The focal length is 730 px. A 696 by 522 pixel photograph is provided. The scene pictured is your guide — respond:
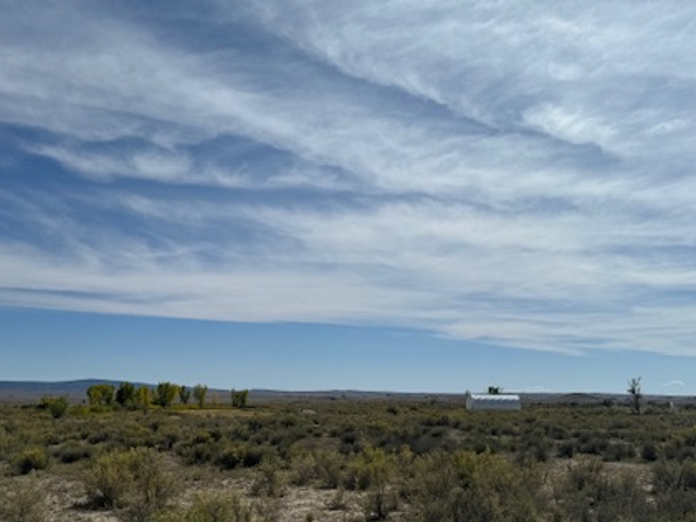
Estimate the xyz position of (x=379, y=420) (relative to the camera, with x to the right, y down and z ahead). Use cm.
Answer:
(157, 817, 3721)

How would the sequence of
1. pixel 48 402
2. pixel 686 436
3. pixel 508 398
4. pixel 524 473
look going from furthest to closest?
pixel 508 398
pixel 48 402
pixel 686 436
pixel 524 473

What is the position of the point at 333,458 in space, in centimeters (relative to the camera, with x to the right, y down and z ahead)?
(-39, 505, 1847)

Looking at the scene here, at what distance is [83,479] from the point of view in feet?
51.0

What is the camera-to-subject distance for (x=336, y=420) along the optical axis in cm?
3773

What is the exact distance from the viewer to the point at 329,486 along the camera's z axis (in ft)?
54.7

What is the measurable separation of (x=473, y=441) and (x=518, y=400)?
3981 cm

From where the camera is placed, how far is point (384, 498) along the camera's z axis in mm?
14650

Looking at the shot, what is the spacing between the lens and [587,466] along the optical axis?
17607 mm

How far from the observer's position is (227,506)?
35.4 feet

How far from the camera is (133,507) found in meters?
12.1

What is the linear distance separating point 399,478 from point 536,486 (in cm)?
299

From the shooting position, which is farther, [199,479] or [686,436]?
[686,436]

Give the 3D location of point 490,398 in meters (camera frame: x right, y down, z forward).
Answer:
(12.04, 11.86, 63.08)

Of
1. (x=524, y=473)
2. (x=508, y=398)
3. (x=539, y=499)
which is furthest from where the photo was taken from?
(x=508, y=398)

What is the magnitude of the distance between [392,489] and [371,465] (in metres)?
1.19

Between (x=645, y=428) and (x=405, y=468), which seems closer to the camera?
(x=405, y=468)

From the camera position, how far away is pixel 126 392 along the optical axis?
195 ft

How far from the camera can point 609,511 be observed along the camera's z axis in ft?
40.7

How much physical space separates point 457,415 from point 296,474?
26.5m

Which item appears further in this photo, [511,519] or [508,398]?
[508,398]

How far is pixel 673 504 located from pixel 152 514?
8722 millimetres

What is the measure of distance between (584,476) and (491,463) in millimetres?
2052
